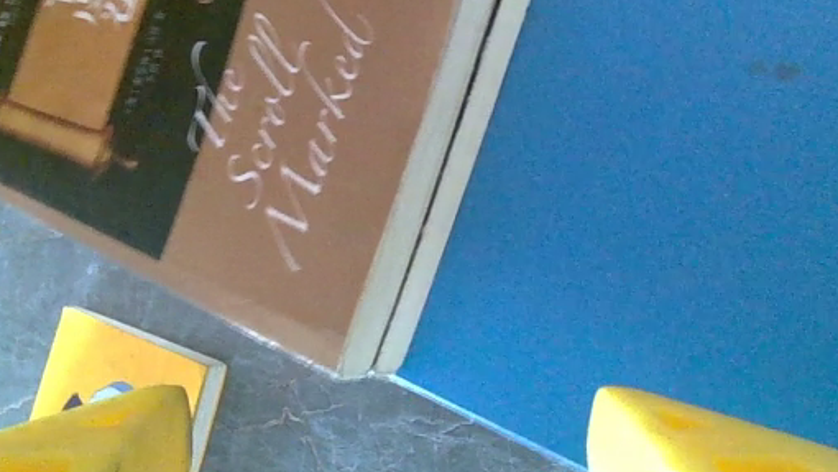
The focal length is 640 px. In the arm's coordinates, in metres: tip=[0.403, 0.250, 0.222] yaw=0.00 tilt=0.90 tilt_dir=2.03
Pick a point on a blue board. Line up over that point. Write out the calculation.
Blue board: at (684, 222)
Where the gripper would land: (522, 409)
Offset right in the picture ~ 0.038 m
Offset up in the picture ~ 0.037 m
Picture right, in the arm's axes = (cos(yaw), sin(yaw)) = (cos(0.00), sin(0.00)) = (1.000, 0.000)
Picture up, in the arm's axes = (-sin(yaw), cos(yaw)) = (0.000, 1.000)
Move = offset right * picture right + offset up * picture up = 0.038 * (1.000, 0.000) + 0.037 * (0.000, 1.000) = (0.038, 0.037) m
New position = tip + move = (0.403, 0.250) + (0.038, 0.037) = (0.441, 0.287) m
Length of the move = sqrt(0.038**2 + 0.037**2) = 0.053 m
Lined up before moving (within 0.02 m)? 0.053 >= 0.02, so no
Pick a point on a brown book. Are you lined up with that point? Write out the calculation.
Brown book: at (245, 25)
Where the gripper would land: (522, 409)
Offset right in the picture ~ -0.059 m
Offset up in the picture ~ 0.096 m
Picture right, in the arm's axes = (cos(yaw), sin(yaw)) = (cos(0.00), sin(0.00)) = (1.000, 0.000)
Picture up, in the arm's axes = (-sin(yaw), cos(yaw)) = (0.000, 1.000)
Move = offset right * picture right + offset up * picture up = -0.059 * (1.000, 0.000) + 0.096 * (0.000, 1.000) = (-0.059, 0.096) m
New position = tip + move = (0.403, 0.250) + (-0.059, 0.096) = (0.344, 0.346) m
Length of the move = sqrt((-0.059)**2 + 0.096**2) = 0.113 m
Lined up (within 0.02 m)? 0.113 >= 0.02, so no
